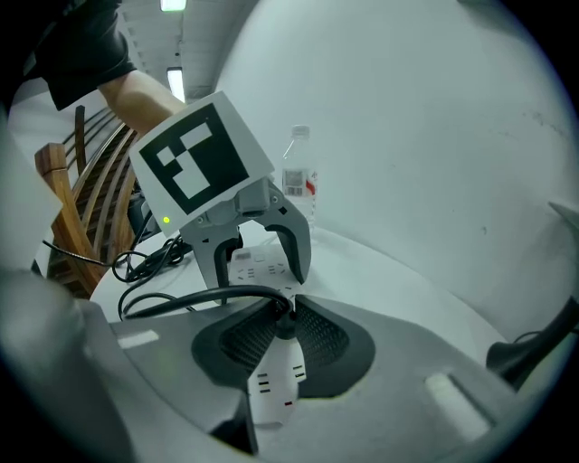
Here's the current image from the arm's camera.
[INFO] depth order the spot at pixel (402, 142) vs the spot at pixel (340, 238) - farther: The spot at pixel (340, 238)
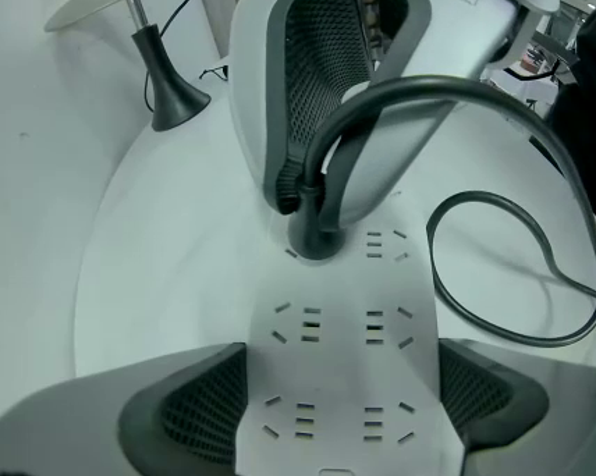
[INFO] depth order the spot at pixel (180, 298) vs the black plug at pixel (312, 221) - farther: The spot at pixel (180, 298)
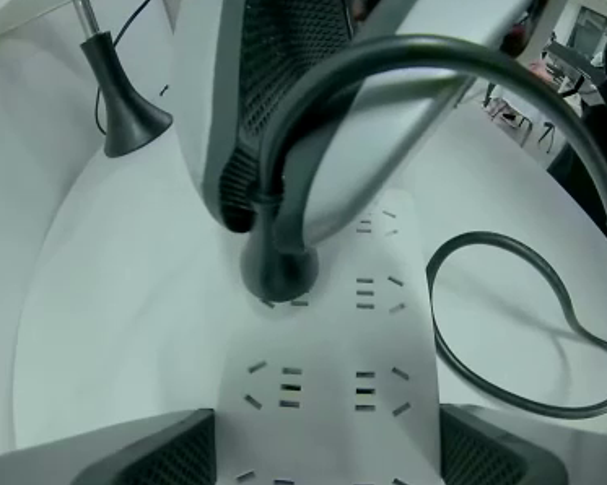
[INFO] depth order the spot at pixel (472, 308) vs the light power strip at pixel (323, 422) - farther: The spot at pixel (472, 308)
